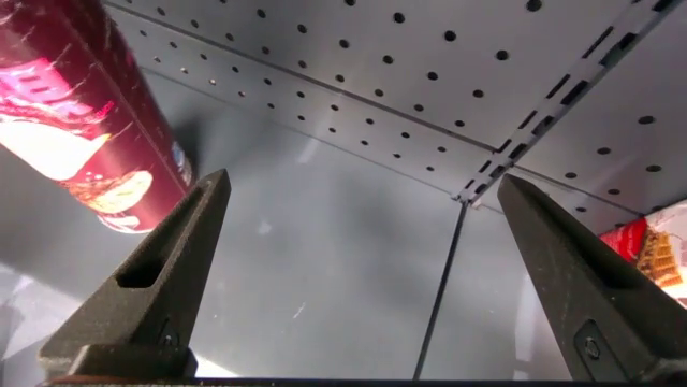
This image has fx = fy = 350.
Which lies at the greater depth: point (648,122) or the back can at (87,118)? Point (648,122)
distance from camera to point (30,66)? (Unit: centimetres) 11.1 cm
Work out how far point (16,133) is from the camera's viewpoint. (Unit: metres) 0.140 m
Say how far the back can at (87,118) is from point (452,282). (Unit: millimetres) 229 mm
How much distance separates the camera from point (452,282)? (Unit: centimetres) 24.7 cm
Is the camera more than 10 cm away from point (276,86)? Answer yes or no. Yes
